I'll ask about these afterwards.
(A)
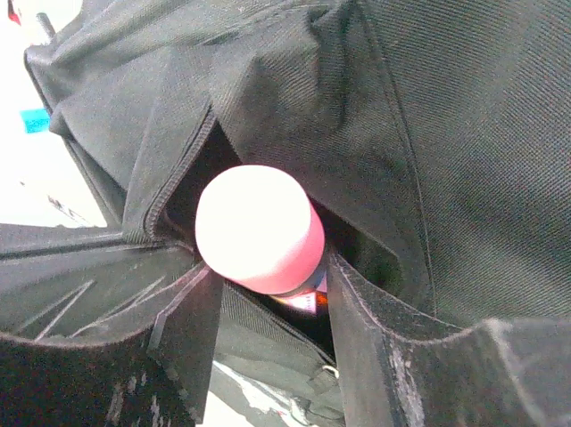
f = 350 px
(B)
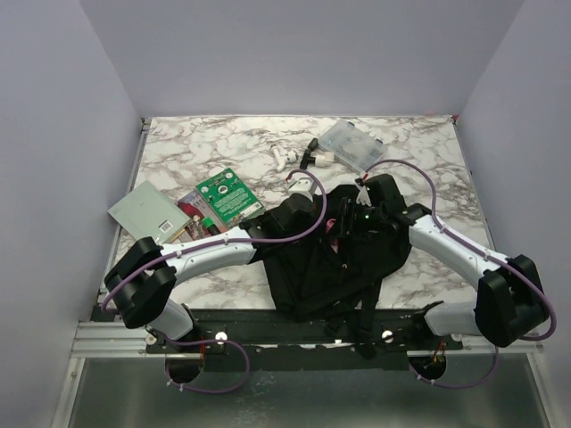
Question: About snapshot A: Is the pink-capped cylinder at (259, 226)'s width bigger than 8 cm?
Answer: nope

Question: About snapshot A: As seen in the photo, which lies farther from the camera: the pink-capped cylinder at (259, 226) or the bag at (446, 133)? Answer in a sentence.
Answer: The bag sits farther back.

